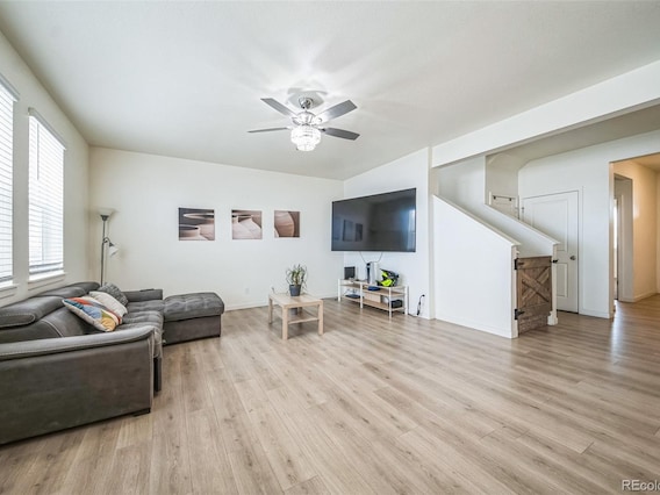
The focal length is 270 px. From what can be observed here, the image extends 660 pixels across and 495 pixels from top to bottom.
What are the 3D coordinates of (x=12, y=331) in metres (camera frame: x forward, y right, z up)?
(1.75, -2.09, -0.55)

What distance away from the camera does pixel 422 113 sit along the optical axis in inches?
123

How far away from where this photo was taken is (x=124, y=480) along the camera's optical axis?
1.40 m

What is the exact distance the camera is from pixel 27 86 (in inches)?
89.0

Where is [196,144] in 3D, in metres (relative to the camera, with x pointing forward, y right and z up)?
(4.03, -1.99, 1.53)

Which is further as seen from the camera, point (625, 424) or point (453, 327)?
point (453, 327)

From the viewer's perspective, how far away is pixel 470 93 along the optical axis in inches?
107

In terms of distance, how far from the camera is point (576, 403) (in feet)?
6.82

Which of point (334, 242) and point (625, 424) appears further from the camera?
point (334, 242)

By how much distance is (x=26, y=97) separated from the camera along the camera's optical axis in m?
2.25

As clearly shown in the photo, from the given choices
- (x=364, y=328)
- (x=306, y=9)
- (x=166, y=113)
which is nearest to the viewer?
(x=306, y=9)

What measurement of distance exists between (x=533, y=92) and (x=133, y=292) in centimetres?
533

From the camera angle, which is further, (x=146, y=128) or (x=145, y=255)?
(x=145, y=255)

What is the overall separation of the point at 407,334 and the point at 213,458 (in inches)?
108

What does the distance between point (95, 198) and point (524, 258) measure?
629 cm

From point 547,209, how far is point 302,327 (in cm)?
506

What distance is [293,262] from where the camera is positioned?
18.9 feet

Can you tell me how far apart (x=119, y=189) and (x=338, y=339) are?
13.5 ft

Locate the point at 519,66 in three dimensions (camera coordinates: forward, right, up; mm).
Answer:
(2314, 1584, 1510)

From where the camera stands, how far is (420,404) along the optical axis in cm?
208

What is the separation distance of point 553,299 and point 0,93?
254 inches

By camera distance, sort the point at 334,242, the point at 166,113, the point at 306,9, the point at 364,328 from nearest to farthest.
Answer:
the point at 306,9, the point at 166,113, the point at 364,328, the point at 334,242

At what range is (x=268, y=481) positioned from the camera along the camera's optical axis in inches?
55.2
